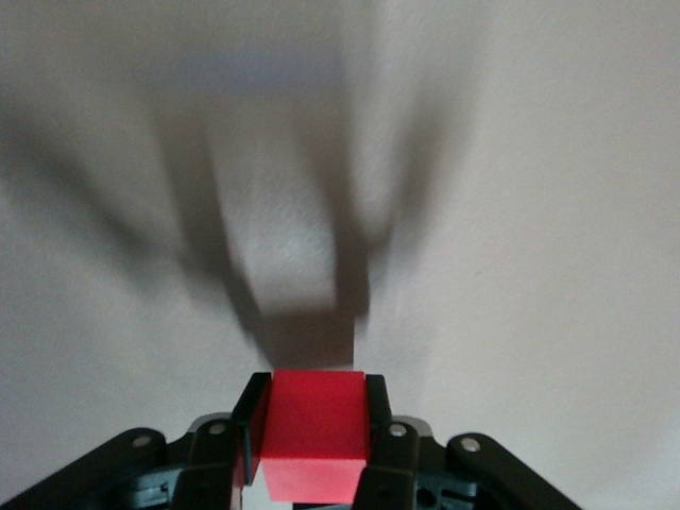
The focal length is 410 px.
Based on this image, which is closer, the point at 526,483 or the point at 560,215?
the point at 526,483

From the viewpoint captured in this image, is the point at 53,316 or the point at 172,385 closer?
the point at 53,316

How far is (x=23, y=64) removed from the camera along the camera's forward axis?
99 millimetres

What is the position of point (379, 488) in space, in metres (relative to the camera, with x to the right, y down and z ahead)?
(0.008, 0.048, 0.086)

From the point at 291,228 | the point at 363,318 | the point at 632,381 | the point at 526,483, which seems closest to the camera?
the point at 526,483

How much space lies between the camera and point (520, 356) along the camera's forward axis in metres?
0.191

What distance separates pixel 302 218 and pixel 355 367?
0.269 ft

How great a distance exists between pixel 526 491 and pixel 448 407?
0.408 feet

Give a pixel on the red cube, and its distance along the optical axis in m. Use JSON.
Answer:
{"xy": [310, 436], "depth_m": 0.131}

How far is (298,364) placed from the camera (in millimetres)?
180

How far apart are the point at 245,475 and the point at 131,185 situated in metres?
0.093

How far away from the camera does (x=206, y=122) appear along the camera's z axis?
112mm

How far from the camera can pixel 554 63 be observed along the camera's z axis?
0.111 meters

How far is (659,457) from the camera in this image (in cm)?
27.7

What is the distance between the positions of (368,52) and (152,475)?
0.399 feet

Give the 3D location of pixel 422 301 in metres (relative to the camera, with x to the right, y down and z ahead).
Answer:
(0.031, 0.016, 0.163)

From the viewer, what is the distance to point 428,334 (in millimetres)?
176

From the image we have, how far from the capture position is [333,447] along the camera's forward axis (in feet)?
0.421
